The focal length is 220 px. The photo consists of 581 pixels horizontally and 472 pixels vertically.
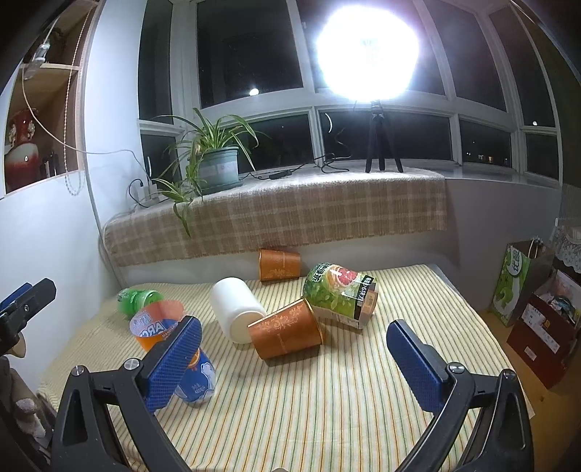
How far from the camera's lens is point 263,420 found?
194 mm

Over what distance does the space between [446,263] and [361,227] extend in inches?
10.74

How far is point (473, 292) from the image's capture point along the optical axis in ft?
1.691

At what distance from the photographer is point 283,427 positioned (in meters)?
0.184

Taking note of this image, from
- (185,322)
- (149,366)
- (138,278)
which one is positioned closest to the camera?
(149,366)

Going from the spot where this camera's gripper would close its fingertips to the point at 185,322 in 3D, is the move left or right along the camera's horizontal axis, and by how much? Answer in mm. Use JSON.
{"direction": "left", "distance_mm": 53}

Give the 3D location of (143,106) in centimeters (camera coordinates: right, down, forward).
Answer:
(-70.6, -68.8, 71.1)

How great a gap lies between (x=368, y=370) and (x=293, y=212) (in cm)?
32.7

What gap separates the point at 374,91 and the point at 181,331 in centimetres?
60.0

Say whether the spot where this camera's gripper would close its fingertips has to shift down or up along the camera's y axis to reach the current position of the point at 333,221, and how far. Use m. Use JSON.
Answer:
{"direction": "up", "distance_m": 0.100}

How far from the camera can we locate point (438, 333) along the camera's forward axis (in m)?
0.263

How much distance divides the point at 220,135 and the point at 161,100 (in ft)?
2.664

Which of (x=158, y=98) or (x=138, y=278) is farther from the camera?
(x=158, y=98)

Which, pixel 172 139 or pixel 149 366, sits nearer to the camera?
pixel 149 366

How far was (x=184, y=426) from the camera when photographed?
17.9cm

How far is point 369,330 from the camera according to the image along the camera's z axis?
0.304 m

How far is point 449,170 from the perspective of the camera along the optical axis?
1063 mm

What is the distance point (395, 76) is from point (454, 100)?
1.074 m

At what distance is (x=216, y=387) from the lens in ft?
0.788

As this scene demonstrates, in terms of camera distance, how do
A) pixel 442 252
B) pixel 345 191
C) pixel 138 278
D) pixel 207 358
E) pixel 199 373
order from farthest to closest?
1. pixel 138 278
2. pixel 442 252
3. pixel 345 191
4. pixel 207 358
5. pixel 199 373

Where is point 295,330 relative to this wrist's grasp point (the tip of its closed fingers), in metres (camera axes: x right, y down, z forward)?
(0.003, 0.059, 0.133)

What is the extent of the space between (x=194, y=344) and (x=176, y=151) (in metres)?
1.266

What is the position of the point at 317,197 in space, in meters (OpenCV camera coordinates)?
(0.050, -0.110, 0.438)

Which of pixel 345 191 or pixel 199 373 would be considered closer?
pixel 199 373

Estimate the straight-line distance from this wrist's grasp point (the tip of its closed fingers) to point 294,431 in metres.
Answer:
0.158

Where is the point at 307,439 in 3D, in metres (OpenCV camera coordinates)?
(0.015, 0.190, 0.168)

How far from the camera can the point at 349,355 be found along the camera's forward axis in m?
0.269
